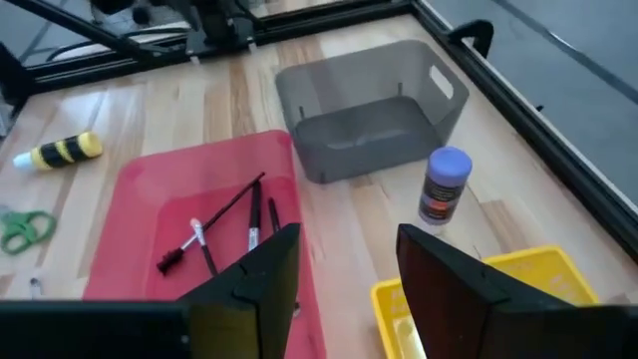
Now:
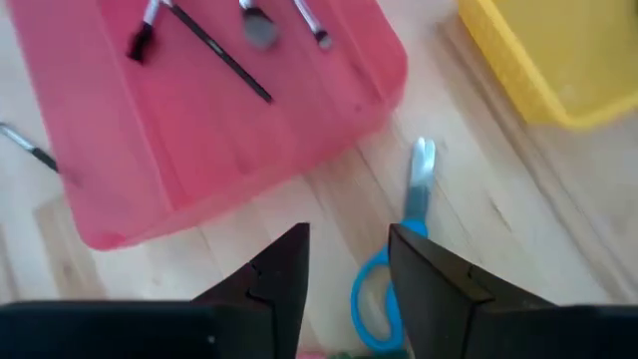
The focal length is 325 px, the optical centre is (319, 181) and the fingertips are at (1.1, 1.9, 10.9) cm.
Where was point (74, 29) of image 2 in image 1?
[132, 242]
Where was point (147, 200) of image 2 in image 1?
out of view
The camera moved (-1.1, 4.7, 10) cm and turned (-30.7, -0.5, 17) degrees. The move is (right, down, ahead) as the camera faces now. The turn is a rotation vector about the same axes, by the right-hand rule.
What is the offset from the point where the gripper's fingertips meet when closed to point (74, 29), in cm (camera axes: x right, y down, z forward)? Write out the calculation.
Same point in image 1: (132, 242)
Lens distortion: small
With the camera's turn undone = (132, 242) rotated by (30.7, 0.5, -17) degrees = (135, 119)
Shift in y = 119 - 29 = 90 px
Pixels from centre = 119 - 181 = -62 px
Depth = (focal length * move down - pixels from centre * move ahead) / shift = (325 * 4.7 - (-62) * 10) / 90 = (1527.5 - (-620)) / 90 = 2147.5 / 90 = 23.9 cm
Right of the camera ~ -18.2 cm
Down from the camera ~ -11.3 cm
From the fingertips = (right, down, depth) - fingertips = (-18.2, -11.3, 23.9) - (1.1, 1.9, 10.9) = (-19.3, -13.2, 13.0) cm
Between the fingers? no
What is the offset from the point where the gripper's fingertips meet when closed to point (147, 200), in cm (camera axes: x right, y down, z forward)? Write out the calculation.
Same point in image 1: out of view, so can't triangulate
Depth by eye ~ 21.8 cm
Right of the camera = (x - centre x) * depth / focal length = (147 - 319) * 21.8 / 325 = -11.5 cm
Down from the camera = (y - centre y) * depth / focal length = (200 - 181) * 21.8 / 325 = 1.3 cm
From the fingertips = (right, down, depth) - fingertips = (-11.5, 1.3, 21.8) - (1.1, 1.9, 10.9) = (-12.6, -0.6, 10.9) cm
Between the fingers? no
